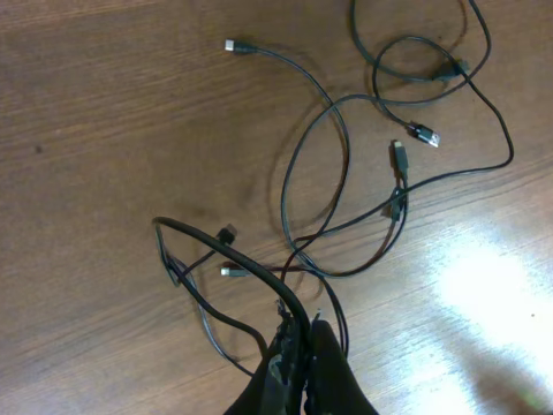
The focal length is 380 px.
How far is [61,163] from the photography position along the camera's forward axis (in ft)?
1.084

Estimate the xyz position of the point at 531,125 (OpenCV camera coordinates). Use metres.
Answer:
(0.298, -0.096, 0.407)

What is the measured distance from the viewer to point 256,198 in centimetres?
36.0

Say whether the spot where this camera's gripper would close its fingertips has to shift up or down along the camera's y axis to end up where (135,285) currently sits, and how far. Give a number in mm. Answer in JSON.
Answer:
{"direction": "down", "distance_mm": 36}

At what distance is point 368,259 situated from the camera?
1.263ft

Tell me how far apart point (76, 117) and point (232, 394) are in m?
0.291

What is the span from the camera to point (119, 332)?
35.0 centimetres

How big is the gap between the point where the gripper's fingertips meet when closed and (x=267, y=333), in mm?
293

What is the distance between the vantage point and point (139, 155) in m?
0.340

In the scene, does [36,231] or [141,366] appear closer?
[36,231]

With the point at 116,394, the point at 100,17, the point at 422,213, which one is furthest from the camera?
the point at 422,213

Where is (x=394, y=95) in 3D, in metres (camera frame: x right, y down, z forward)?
(0.122, -0.116, 0.375)

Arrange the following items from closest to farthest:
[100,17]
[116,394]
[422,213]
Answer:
[100,17] → [116,394] → [422,213]

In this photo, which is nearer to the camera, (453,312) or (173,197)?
(173,197)

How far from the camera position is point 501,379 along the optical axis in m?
0.429

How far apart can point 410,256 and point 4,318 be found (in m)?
0.379

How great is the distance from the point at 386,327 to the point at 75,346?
299 mm

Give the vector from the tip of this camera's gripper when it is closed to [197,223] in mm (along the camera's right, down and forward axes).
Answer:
(-80, -19, 258)

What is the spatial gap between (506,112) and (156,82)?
371mm

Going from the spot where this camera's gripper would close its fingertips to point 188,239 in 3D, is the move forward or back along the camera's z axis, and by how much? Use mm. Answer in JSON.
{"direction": "forward", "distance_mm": 258}

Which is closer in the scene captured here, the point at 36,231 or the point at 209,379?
the point at 36,231

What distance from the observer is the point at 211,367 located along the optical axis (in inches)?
14.43

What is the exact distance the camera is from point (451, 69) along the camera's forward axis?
378 mm

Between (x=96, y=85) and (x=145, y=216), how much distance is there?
0.383 ft

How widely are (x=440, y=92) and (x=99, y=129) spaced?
0.334 metres

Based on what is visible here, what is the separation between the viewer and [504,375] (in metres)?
0.429

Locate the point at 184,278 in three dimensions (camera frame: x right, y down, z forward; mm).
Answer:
(-83, 65, 354)
